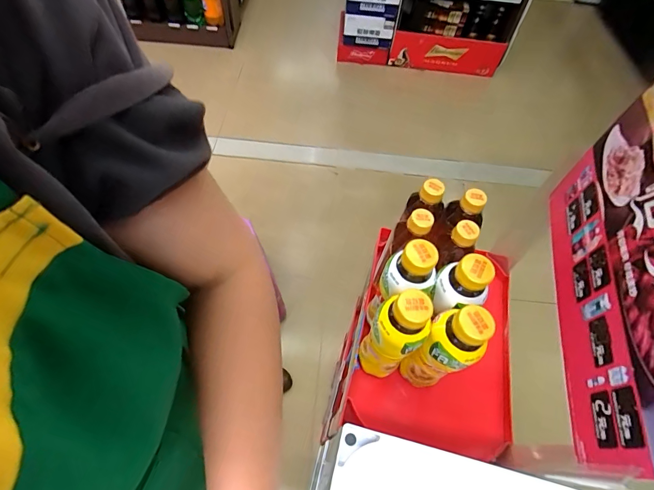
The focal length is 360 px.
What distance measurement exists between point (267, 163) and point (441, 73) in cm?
115.8

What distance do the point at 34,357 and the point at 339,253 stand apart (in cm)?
152.8

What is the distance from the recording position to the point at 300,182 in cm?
168.0

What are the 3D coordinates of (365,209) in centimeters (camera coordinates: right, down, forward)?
(17.1, -15.7, 157.9)

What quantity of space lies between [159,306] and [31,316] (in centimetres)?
5.8

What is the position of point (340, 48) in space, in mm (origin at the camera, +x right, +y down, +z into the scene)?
(82, -1219, 2203)

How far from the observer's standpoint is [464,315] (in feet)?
1.241

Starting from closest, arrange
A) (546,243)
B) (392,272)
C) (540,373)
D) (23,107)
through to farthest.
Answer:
(23,107), (392,272), (540,373), (546,243)

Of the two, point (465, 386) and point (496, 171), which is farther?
point (496, 171)

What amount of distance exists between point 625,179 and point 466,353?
23.3cm

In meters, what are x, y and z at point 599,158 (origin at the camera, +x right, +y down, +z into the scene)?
(0.300, -0.095, 0.392)

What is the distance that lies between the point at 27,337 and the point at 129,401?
0.056 metres

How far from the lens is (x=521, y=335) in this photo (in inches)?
54.77

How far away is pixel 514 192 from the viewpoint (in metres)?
1.608

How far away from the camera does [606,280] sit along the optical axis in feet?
1.113

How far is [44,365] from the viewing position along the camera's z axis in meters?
0.133

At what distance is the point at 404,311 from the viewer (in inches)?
14.83

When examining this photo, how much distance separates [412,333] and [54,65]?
369 millimetres

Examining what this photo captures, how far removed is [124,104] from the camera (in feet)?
0.503

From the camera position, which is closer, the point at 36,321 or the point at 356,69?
the point at 36,321

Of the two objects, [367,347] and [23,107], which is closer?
[23,107]

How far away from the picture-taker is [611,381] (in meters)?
0.305

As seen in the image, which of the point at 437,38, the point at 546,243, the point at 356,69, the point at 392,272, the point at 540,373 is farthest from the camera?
the point at 356,69
